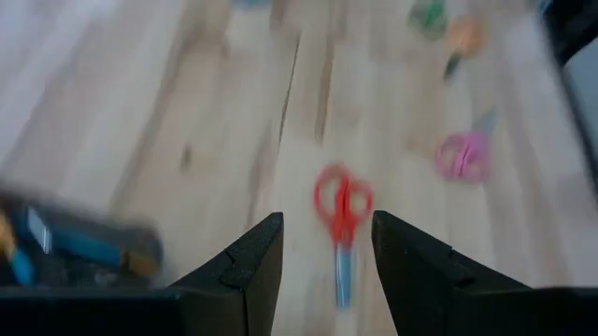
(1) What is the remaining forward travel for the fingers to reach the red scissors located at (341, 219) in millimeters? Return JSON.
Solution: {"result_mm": 148}
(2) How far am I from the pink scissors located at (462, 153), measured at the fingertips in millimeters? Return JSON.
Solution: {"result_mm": 279}
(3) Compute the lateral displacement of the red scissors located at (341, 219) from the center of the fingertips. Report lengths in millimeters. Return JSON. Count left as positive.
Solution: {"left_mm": -26}
